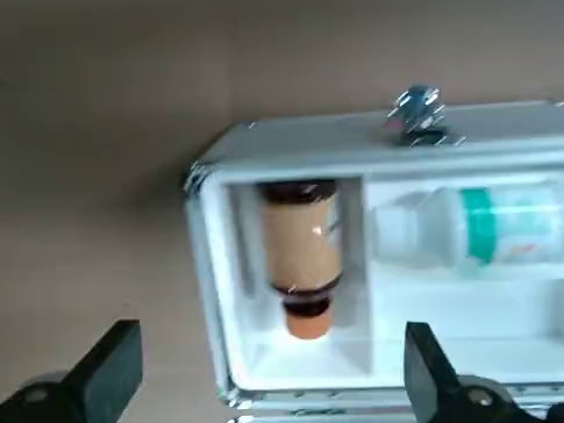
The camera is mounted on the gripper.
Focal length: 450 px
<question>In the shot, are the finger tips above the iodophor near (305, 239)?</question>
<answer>no</answer>
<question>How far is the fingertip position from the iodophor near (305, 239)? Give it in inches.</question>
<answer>3</answer>
